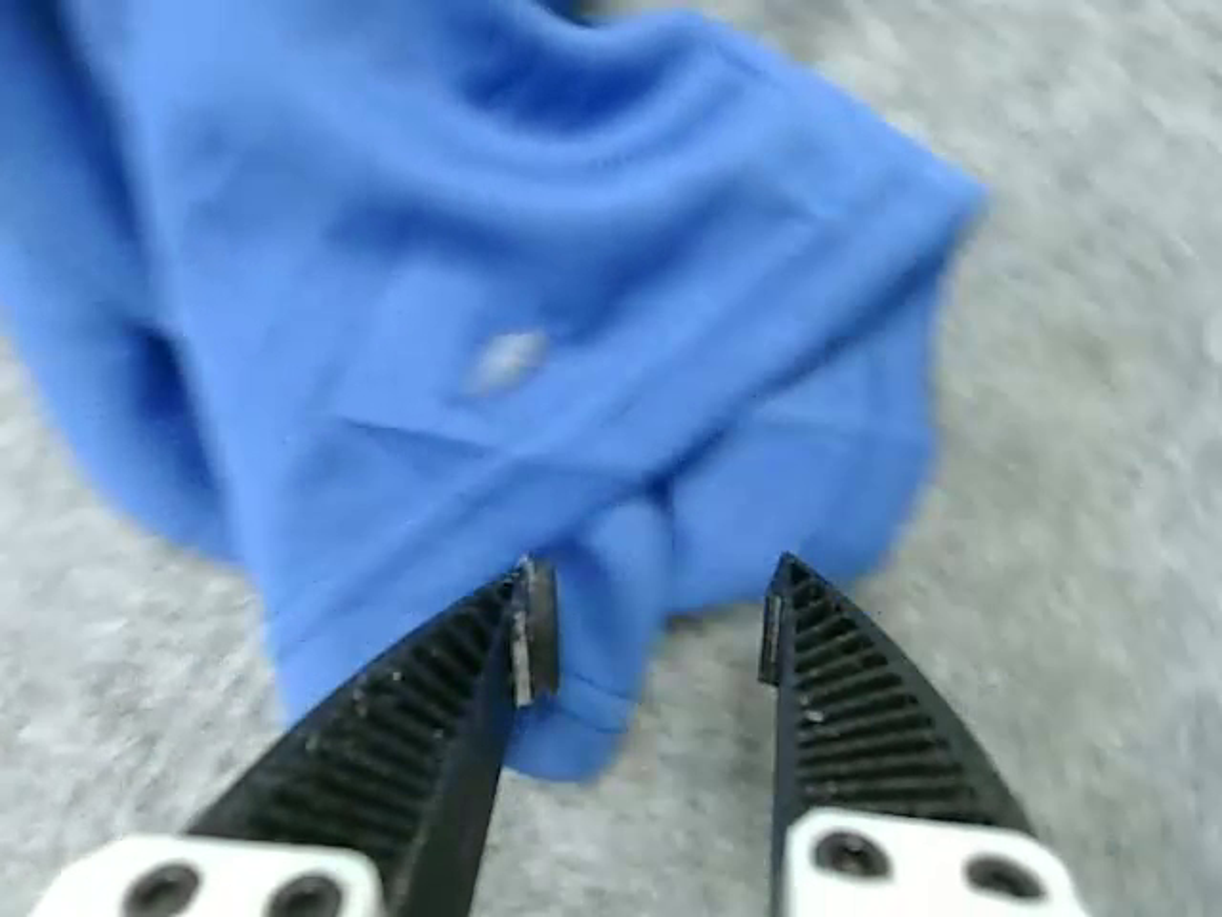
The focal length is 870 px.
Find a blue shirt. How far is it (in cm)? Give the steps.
Position in the image: (631, 211)
Edges: (41, 390), (928, 390)
Size in pixels = 928 - 41 = 887 px
True size ≈ 12.9 cm
Depth = focal length × true size / size in pixels = 870 × 12.9 / 887 = 12.7 cm
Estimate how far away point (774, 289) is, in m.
0.122
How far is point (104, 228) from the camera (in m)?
0.115
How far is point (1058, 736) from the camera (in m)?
0.151
